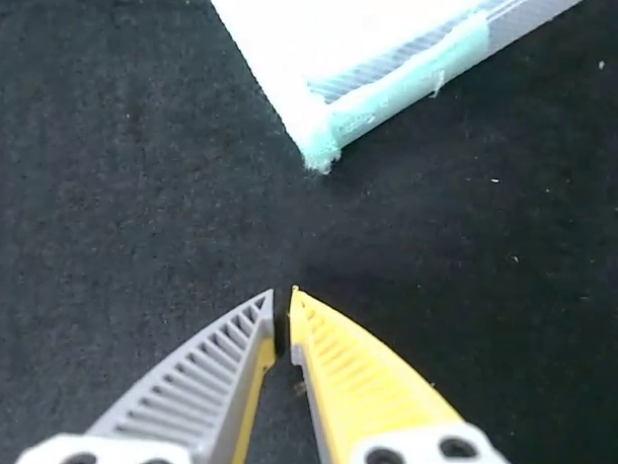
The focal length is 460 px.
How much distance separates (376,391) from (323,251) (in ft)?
0.179

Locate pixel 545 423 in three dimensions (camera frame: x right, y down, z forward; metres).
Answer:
(0.067, 0.054, 0.131)

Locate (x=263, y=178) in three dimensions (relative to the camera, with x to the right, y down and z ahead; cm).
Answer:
(-1.4, -1.6, 14.2)

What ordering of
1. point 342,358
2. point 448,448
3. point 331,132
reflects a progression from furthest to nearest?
point 331,132, point 342,358, point 448,448

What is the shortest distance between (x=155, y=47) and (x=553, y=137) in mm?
127

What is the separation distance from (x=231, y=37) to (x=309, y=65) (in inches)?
1.14

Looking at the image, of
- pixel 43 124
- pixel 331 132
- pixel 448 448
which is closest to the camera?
pixel 448 448

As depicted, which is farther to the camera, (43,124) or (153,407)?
(43,124)

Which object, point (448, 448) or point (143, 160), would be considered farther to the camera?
point (143, 160)

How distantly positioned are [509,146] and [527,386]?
0.230 ft

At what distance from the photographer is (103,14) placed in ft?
0.493

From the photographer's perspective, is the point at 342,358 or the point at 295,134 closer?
the point at 342,358

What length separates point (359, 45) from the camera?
139 mm

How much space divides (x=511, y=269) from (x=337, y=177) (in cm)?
5.8

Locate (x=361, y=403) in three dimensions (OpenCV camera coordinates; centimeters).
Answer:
(1.0, 3.3, 8.8)

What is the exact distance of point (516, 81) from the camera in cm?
14.2

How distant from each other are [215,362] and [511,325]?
0.086 m

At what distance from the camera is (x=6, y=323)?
141 mm

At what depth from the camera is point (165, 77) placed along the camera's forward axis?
14.7 cm

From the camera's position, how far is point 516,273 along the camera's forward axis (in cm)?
13.6

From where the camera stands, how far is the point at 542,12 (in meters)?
0.137

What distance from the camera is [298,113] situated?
4.82 inches

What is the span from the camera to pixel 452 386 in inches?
5.25
